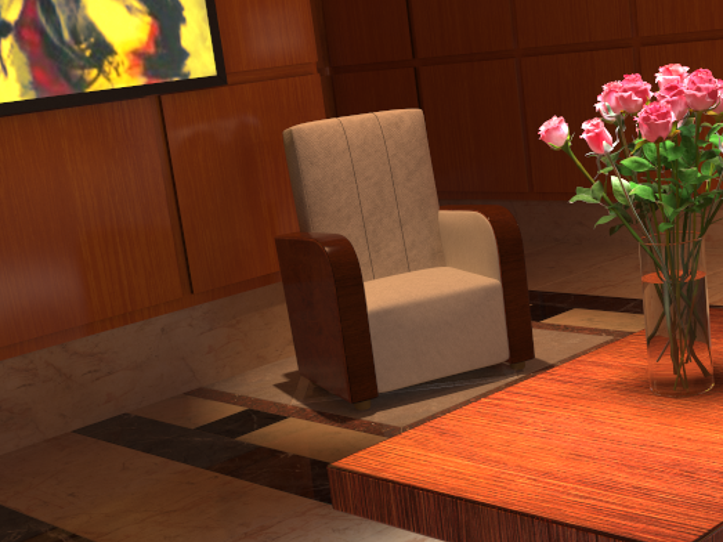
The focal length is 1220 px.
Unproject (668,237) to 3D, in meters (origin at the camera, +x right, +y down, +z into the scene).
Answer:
(0.54, -0.06, 2.13)

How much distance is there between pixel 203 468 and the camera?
3850mm

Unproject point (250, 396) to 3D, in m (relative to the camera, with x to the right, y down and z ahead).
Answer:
(-0.41, 0.47, 4.60)

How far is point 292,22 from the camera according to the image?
16.4 ft

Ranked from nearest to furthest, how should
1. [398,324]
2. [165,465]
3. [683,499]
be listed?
[683,499] < [165,465] < [398,324]

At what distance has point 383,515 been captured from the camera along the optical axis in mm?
2017

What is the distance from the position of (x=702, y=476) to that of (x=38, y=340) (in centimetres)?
301

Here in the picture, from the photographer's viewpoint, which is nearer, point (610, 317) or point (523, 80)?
point (610, 317)

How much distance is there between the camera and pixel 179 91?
15.3ft

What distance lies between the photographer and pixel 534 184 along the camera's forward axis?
691 centimetres

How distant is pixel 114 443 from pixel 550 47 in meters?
3.53

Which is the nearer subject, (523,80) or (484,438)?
(484,438)

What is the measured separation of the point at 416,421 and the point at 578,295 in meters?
1.75

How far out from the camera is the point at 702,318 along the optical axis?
2.18m

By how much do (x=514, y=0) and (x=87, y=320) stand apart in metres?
3.35

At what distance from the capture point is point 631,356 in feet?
8.24

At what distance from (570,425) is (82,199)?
106 inches

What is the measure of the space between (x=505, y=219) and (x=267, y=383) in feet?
3.72

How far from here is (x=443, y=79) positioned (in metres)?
7.26

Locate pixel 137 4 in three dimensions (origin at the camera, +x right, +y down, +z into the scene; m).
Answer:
(-0.79, -0.94, 4.45)

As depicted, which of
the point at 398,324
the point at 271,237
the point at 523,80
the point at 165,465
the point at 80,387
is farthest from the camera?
the point at 523,80

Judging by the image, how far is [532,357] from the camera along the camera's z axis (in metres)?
4.42

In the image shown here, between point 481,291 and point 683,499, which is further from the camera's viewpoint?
point 481,291
